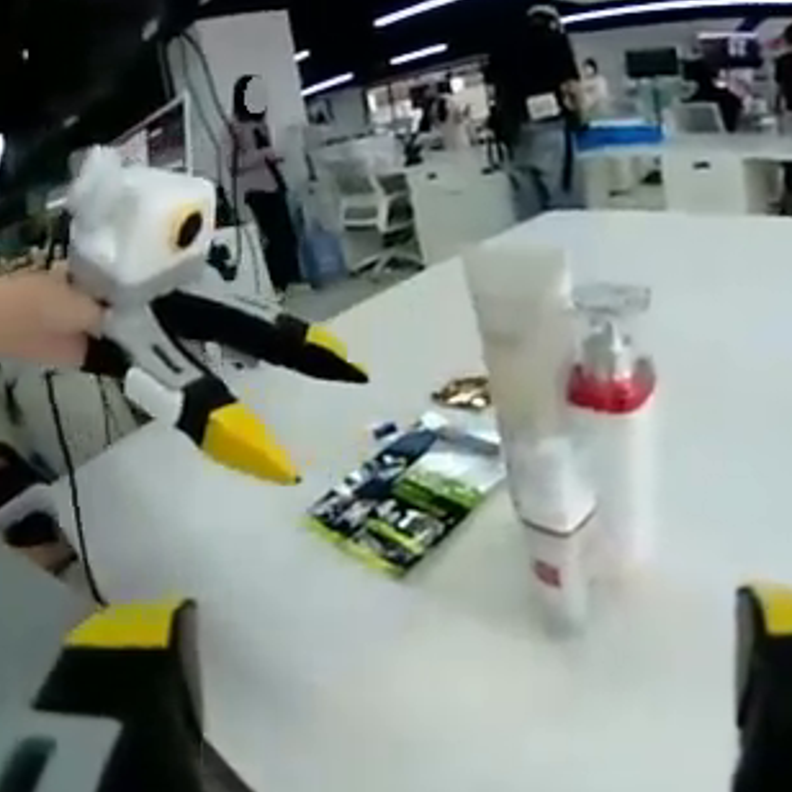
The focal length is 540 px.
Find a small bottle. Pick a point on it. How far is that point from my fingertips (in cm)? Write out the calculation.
Where the fingertips would meet: at (510, 578), depth ≈ 12.8 cm
Small bottle: at (610, 381), depth ≈ 23.3 cm
Forward = object depth − fingertip depth = 23.3 − 12.8 = 10.5 cm
Right of the fingertips ≈ 5.3 cm
Down from the fingertips ≈ -4.5 cm
Distance = √(forward² + right² + down²) = √(10.5² + 5.3² + (-4.5)²) = 12.6 cm
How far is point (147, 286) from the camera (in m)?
0.248
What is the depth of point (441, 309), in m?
0.751
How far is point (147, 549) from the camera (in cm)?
36.5
